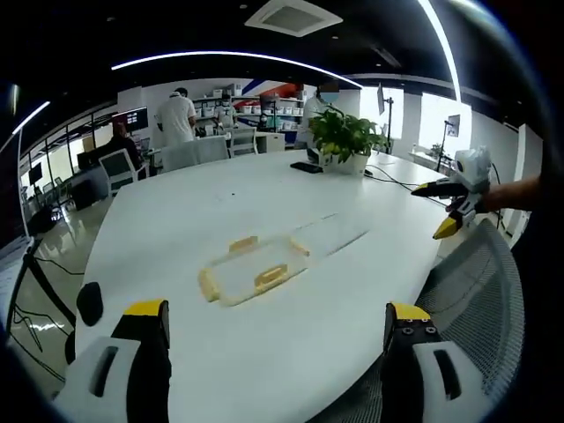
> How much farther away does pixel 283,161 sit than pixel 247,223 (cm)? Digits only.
59.7
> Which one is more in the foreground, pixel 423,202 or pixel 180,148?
pixel 423,202
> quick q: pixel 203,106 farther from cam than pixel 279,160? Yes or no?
yes
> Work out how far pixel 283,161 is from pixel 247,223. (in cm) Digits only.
69.6
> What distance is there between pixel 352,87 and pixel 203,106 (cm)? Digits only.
514.1
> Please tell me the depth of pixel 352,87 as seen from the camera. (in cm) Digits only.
504.3
